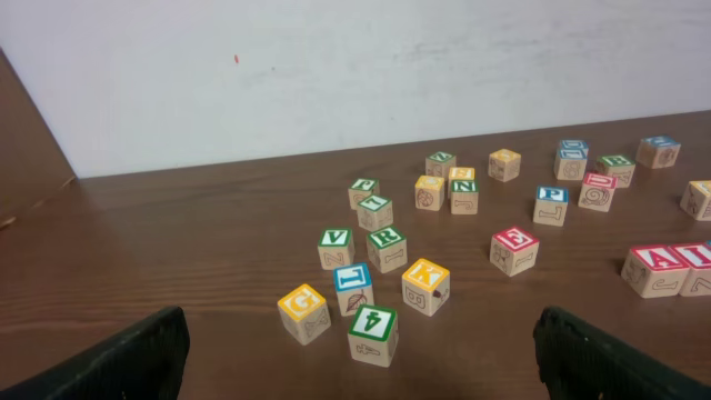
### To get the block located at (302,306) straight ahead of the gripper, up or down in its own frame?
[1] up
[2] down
[2]

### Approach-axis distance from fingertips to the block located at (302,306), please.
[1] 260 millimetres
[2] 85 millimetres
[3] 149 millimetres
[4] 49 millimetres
[3]

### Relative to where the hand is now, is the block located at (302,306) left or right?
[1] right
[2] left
[2]

